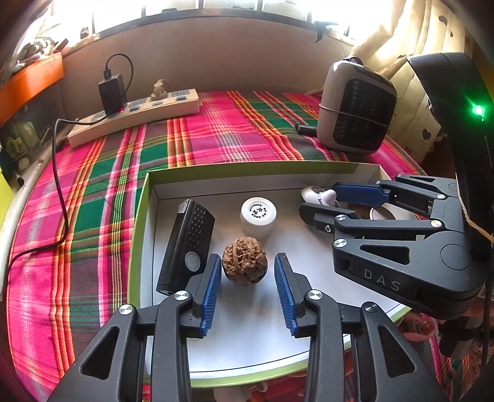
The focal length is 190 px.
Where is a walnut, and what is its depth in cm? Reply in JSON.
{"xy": [244, 261], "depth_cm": 10.9}
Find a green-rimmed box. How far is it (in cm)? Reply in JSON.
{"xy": [247, 346], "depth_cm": 9.8}
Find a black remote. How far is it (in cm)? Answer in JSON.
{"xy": [187, 249], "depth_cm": 11.1}
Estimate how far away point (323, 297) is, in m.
0.074
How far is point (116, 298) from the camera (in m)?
0.105
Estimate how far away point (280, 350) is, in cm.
9.7
